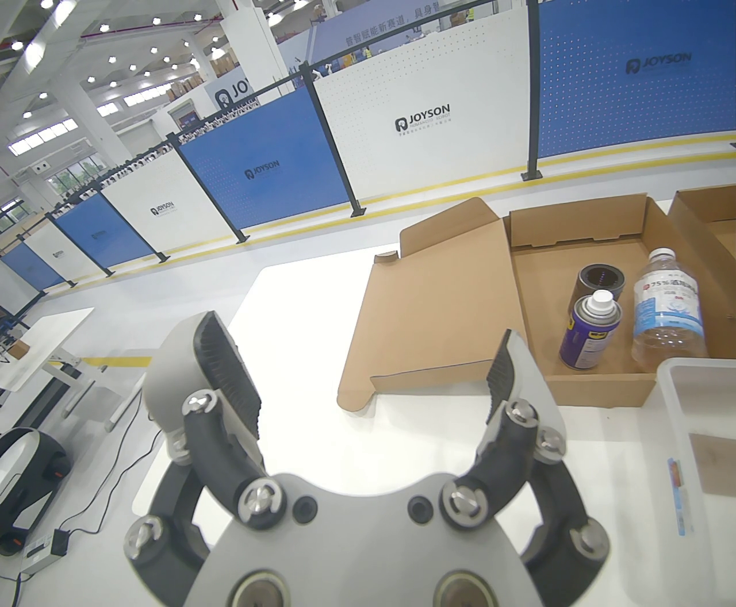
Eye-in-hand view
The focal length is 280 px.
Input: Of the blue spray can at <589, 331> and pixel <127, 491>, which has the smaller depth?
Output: blue spray can at <589, 331>
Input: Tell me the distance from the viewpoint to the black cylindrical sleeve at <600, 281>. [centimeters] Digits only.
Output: 34.2
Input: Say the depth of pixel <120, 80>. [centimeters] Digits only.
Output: 338.0
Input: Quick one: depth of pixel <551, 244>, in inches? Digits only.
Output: 18.5
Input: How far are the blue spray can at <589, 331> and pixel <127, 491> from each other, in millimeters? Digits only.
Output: 2060
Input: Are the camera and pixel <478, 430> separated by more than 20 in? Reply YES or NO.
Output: NO.
